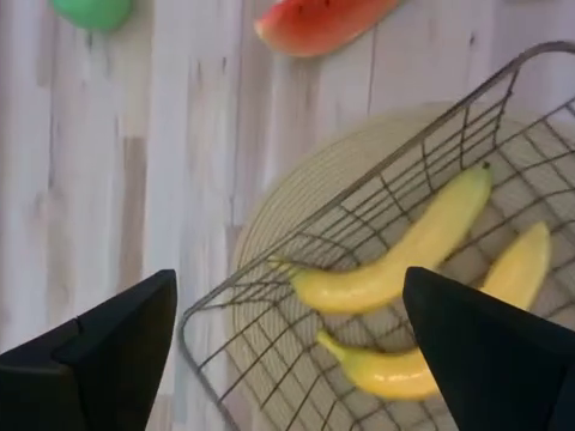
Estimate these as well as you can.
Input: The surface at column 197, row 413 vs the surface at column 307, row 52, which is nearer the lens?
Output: The surface at column 307, row 52
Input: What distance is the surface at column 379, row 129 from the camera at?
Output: 0.343 m
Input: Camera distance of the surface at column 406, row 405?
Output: 0.342 m
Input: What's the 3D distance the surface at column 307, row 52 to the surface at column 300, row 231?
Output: 0.152 m
